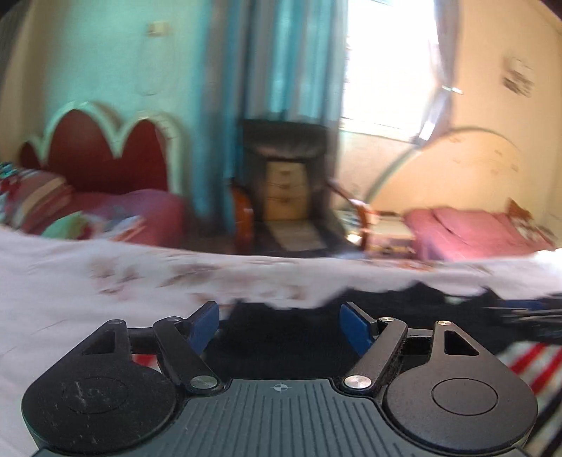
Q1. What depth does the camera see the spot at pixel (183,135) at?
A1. The depth is 127 centimetres.

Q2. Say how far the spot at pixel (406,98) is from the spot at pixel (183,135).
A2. Straight line: 132 centimetres.

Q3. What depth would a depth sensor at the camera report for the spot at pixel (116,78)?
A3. Roughly 107 centimetres from the viewpoint.

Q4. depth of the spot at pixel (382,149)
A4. Maybe 144 centimetres.

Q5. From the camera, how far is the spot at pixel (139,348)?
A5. Its depth is about 8 centimetres.

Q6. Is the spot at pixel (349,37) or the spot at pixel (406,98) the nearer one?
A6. The spot at pixel (349,37) is in front.

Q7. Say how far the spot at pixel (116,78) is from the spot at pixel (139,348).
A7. About 167 centimetres apart.

